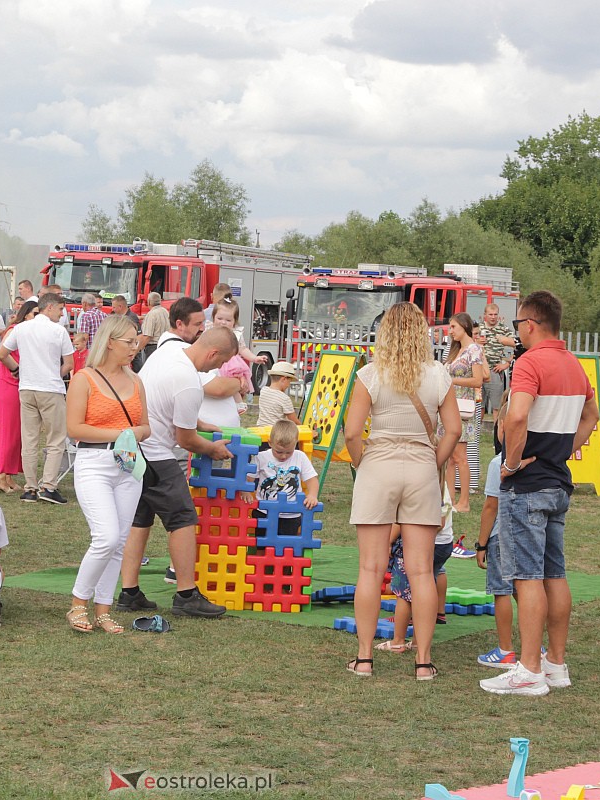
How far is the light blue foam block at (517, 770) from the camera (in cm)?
403.1
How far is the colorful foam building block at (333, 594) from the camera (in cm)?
844.5
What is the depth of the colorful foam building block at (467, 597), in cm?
835.2
